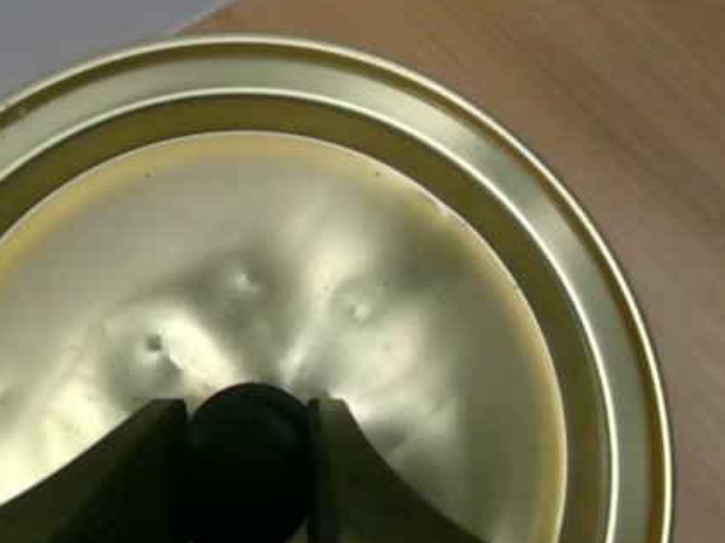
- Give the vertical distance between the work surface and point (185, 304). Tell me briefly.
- It's 14.0 cm up.
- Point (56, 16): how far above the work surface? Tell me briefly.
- Its height is 0.0 cm.
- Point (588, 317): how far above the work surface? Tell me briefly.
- It's 14.3 cm up.
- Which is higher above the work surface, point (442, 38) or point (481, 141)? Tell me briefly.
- Point (481, 141) is higher.
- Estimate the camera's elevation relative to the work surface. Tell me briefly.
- It's 28.7 cm up.
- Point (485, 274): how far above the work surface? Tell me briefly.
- It's 13.7 cm up.
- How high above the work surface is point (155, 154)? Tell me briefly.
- Its height is 15.0 cm.
